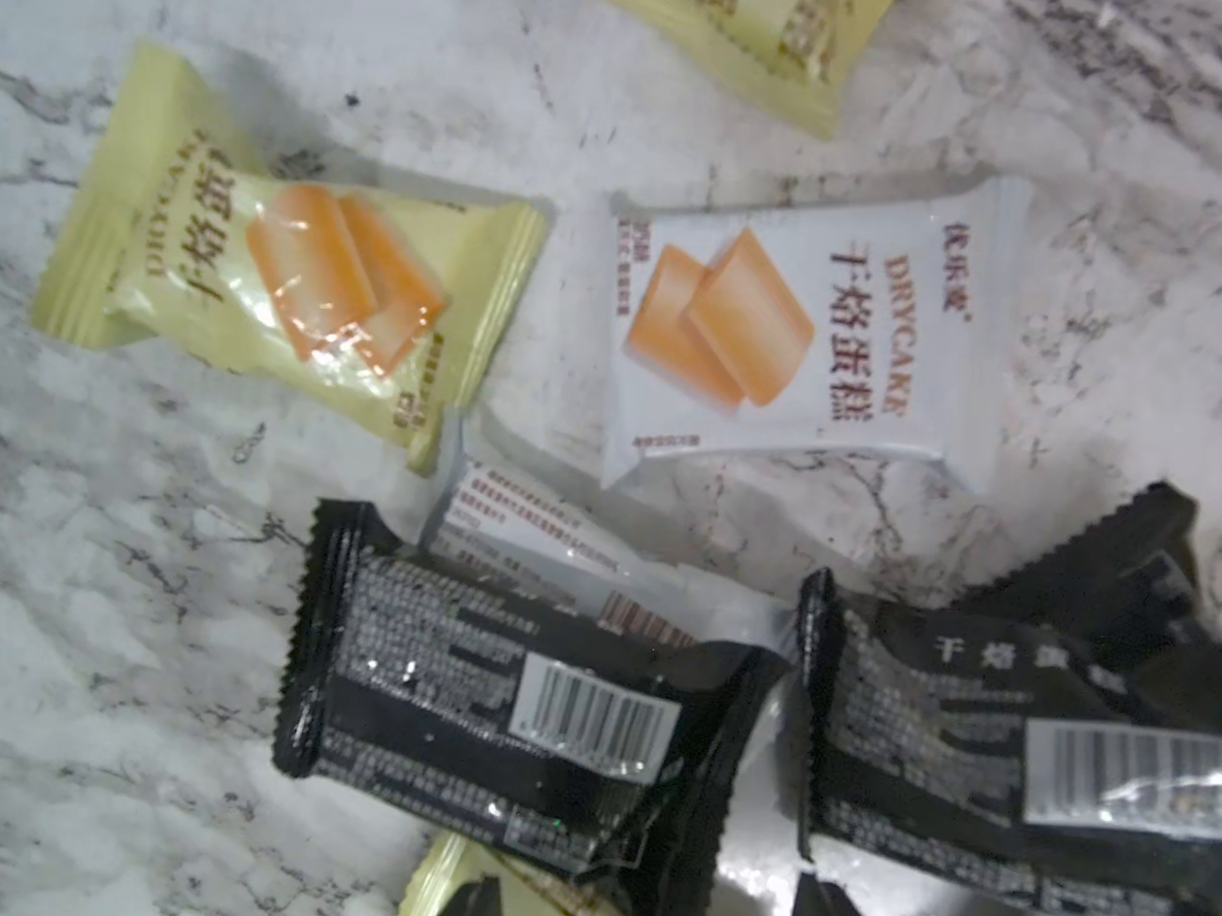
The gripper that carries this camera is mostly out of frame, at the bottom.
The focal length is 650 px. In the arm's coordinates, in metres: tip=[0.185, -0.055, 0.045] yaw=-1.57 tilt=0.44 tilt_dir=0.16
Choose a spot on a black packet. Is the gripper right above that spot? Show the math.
Black packet: pixel (510, 748)
Going straight down, the gripper lands at: (644, 853)
Offset right in the image ≈ -0.023 m
Offset up in the image ≈ 0.017 m
Image right, in the arm's axes = (cos(yaw), sin(yaw)) = (cos(-1.57), sin(-1.57)) = (0.001, -1.000)
Image up, in the arm's axes = (-sin(yaw), cos(yaw)) = (1.000, 0.001)
Move = offset right · image right + offset up · image up = -0.023 · (0.001, -1.000) + 0.017 · (1.000, 0.001) = (0.017, 0.023) m
Target = tip + move = (0.185, -0.055) + (0.017, 0.023) = (0.202, -0.032) m
Length of the move = √(0.017² + 0.023²) = 0.029 m
Lined up (within 0.02 m)? 0.029 ≥ 0.02, so no
